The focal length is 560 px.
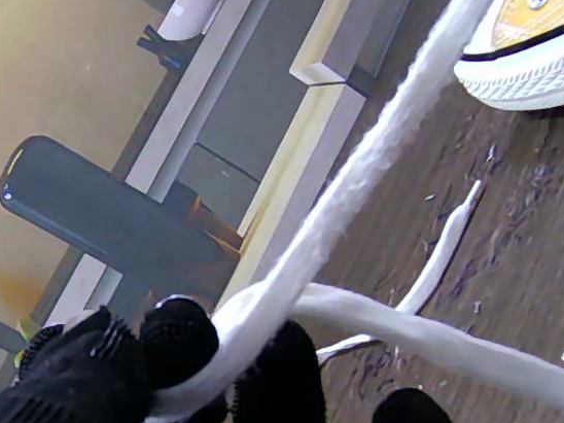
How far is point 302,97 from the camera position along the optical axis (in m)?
0.664

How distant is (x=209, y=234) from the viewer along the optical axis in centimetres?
57.8

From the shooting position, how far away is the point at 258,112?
63.6cm

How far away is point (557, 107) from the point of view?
0.278 meters

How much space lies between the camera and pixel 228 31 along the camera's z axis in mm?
653

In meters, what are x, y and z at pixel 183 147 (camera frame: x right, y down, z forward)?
(-0.104, -0.066, 0.596)

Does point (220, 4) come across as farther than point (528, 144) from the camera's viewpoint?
Yes

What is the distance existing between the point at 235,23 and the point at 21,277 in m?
0.363

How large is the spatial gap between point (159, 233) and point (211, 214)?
58mm

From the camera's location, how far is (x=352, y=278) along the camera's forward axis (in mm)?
335

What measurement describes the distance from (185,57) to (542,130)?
1.427 ft

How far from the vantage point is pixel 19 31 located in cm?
57.0

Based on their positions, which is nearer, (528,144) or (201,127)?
(528,144)

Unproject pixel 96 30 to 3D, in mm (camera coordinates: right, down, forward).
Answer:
(-197, -192, 601)

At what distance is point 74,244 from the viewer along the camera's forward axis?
0.536 meters

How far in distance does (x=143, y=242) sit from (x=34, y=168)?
135 mm

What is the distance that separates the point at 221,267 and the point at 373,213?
244 millimetres

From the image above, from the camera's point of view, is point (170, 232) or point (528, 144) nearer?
point (528, 144)

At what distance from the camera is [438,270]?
0.882 feet

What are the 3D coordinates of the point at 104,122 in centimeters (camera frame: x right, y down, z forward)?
(-18.4, -9.3, 57.9)

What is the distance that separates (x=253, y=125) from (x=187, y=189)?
0.105 m
